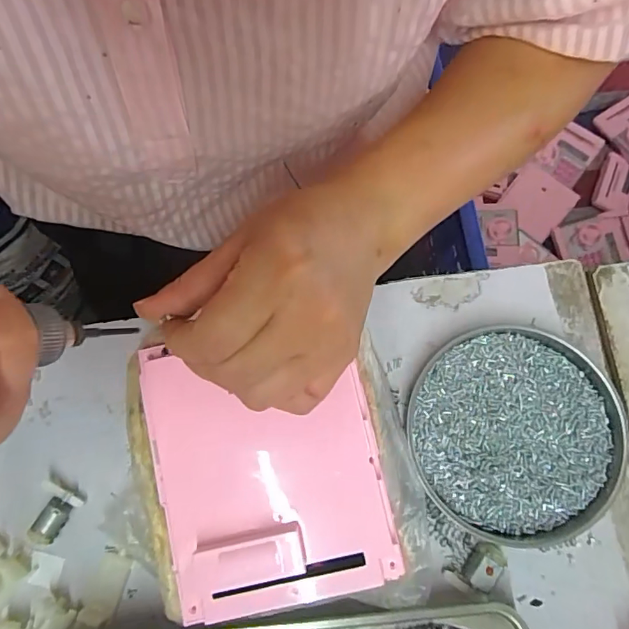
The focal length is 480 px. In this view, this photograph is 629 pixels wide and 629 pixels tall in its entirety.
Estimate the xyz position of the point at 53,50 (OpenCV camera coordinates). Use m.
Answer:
(-0.106, -0.107, 0.196)

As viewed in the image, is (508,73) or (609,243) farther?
(609,243)

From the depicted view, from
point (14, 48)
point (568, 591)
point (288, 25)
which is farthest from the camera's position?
point (568, 591)

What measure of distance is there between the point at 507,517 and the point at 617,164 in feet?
3.385

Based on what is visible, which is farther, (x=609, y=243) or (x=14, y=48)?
(x=609, y=243)

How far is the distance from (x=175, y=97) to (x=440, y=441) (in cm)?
25.5

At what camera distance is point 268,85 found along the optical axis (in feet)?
0.785

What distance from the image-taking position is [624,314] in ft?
1.119

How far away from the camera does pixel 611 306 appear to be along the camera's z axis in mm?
343

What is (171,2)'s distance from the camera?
206mm

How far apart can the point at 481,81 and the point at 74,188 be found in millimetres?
232

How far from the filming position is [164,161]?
0.855 feet

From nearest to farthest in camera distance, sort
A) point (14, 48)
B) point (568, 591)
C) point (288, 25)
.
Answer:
1. point (14, 48)
2. point (288, 25)
3. point (568, 591)

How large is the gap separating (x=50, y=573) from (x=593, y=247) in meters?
1.102

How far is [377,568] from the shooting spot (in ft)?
0.841

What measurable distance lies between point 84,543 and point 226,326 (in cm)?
21.7

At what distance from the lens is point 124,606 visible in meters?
0.297

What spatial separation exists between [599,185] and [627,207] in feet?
0.240

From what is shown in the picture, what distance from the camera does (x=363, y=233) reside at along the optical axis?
9.37 inches

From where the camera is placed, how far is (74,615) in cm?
28.5

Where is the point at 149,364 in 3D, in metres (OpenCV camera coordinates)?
(-0.098, 0.030, 0.279)

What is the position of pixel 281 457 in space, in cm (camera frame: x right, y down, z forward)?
(-2.0, 8.3, 27.3)

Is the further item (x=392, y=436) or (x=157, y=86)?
(x=392, y=436)
